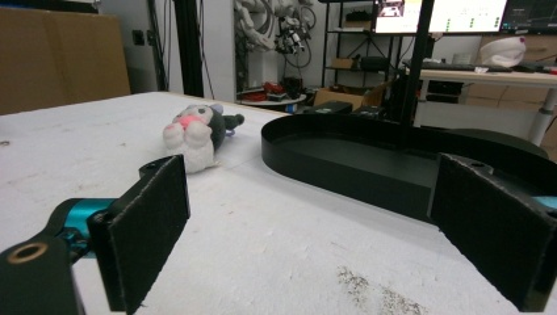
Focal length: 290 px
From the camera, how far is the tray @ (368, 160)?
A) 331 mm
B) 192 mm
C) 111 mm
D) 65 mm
A) 331 mm
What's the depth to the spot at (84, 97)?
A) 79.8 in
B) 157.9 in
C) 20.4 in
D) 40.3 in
A) 79.8 in
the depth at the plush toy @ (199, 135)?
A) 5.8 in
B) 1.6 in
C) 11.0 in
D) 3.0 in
C) 11.0 in
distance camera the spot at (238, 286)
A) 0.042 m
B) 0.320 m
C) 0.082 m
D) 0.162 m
D) 0.162 m
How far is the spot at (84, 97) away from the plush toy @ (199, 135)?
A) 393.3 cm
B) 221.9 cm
B) 221.9 cm
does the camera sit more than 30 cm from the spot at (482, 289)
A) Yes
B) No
B) No
